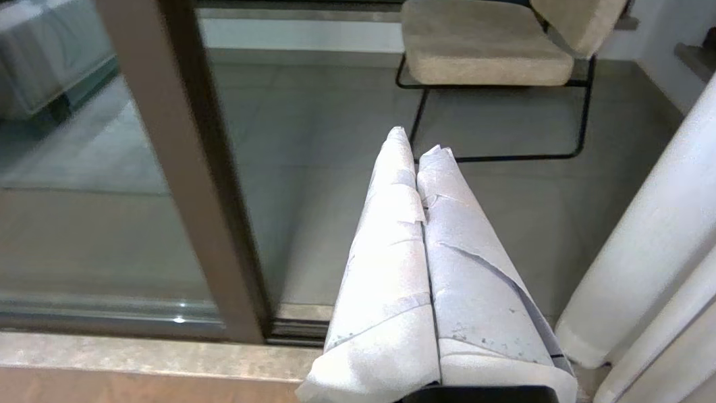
camera to the point at (295, 170) distance pls
a) 5 feet
b) 11 feet
c) 2 feet
=> a)
Please report the distance between the lens and the point at (356, 56).
a) 7 feet
b) 29 feet
c) 14 feet
=> a)
The point at (604, 13) or the point at (428, 33): which one is nearer the camera?
a) the point at (428, 33)
b) the point at (604, 13)
=> b)
Would you say the point at (57, 76) or the point at (328, 271) is farther from the camera?
a) the point at (328, 271)
b) the point at (57, 76)
=> b)
Give me the depth of the point at (205, 292).
a) 6 feet
b) 4 feet
=> b)
How far do you reckon the point at (356, 56) is from the point at (328, 271)?
a) 2 feet
b) 4 feet
=> b)
How long would a straight line from the point at (57, 76) to the point at (604, 13) be?
a) 6 feet
b) 24 feet
c) 3 feet
d) 12 feet
=> a)
What is the true 3D distance from the point at (295, 170) to the point at (428, 33)?
a) 1 foot
b) 2 feet
=> b)
